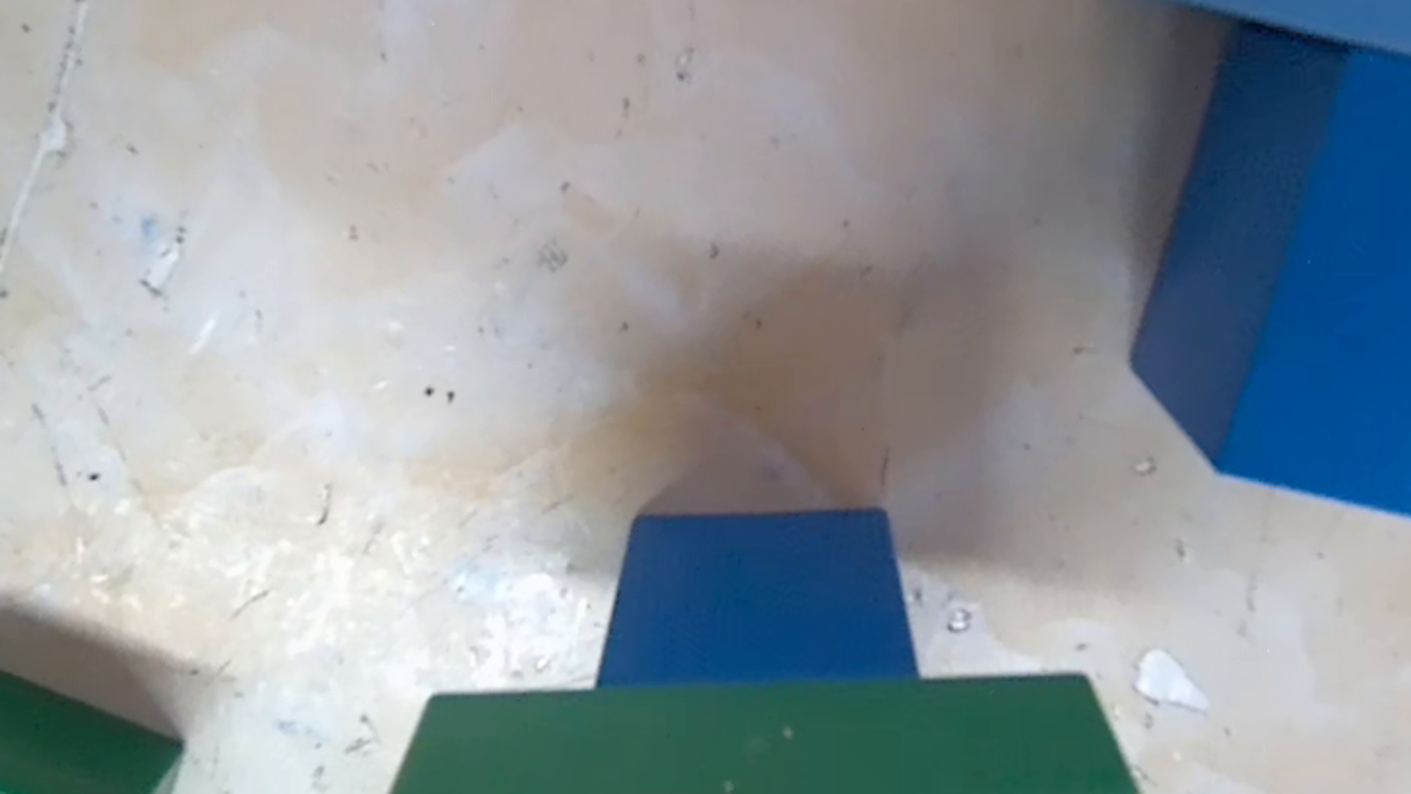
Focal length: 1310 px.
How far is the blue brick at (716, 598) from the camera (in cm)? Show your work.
Real size ≈ 3.1 cm
Edge pixels: (615, 601), (900, 593)
Size in pixels = √((900 − 615)² + (601 − 593)²) = 285 px
Depth = focal length × real size / size in pixels = 1310 × 3.1 / 285 = 14.2 cm
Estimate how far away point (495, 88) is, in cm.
15.0
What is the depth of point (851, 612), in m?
0.137
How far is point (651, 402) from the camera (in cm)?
15.9
